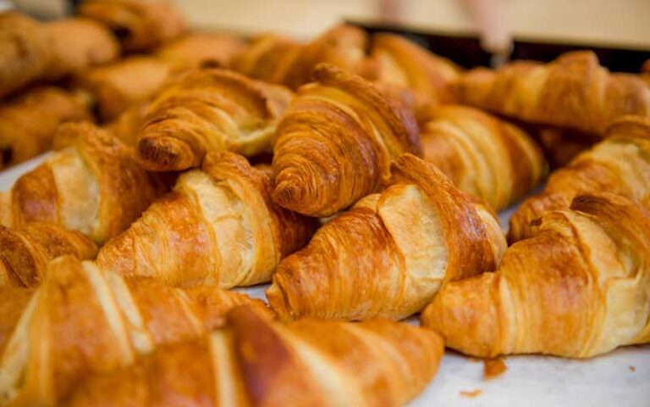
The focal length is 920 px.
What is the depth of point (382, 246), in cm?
40.6
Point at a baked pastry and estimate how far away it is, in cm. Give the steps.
Location: (390, 251)
Edge pixels: (270, 303), (487, 209)
Size in pixels = √((487 - 270)² + (303 - 209)²) = 236 px
True size ≈ 10.5 cm
Depth = focal length × true size / size in pixels = 920 × 10.5 / 236 = 40.9 cm
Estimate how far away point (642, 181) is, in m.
0.46
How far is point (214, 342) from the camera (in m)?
0.34
